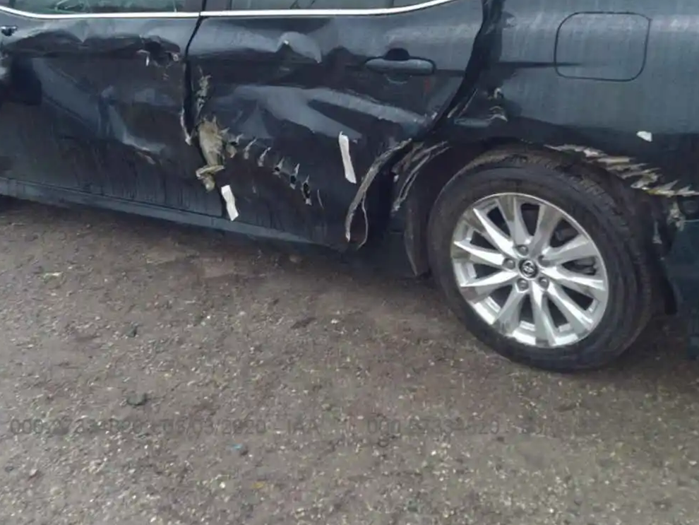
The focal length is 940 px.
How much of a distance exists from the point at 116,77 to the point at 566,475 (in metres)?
2.29

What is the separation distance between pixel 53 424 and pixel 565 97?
1.98 meters

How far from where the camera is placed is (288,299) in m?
3.80

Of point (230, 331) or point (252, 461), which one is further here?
point (230, 331)

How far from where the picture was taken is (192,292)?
154 inches

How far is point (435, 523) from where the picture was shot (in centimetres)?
268

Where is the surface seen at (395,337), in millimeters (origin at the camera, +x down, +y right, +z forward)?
(269, 169, 3497)

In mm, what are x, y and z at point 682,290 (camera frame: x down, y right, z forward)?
(78, 977, 2787)

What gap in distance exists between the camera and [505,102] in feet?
9.35

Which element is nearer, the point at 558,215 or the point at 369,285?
the point at 558,215

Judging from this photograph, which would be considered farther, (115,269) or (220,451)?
(115,269)

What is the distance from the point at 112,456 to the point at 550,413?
139 centimetres

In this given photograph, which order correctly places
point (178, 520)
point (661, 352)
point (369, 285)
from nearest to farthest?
point (178, 520)
point (661, 352)
point (369, 285)

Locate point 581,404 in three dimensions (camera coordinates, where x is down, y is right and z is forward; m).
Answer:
(0.45, 0.74, 3.07)

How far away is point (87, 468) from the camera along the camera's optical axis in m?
3.01

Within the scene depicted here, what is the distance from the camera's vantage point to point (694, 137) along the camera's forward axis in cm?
257

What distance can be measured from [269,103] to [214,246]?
3.52 ft

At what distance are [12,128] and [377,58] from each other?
1.99 meters

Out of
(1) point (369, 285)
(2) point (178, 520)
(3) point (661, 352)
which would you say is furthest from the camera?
(1) point (369, 285)

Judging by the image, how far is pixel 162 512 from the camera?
2816 mm

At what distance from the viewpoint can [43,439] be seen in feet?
10.4

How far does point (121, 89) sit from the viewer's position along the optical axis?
3.76 m

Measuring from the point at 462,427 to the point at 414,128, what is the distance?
3.14 ft
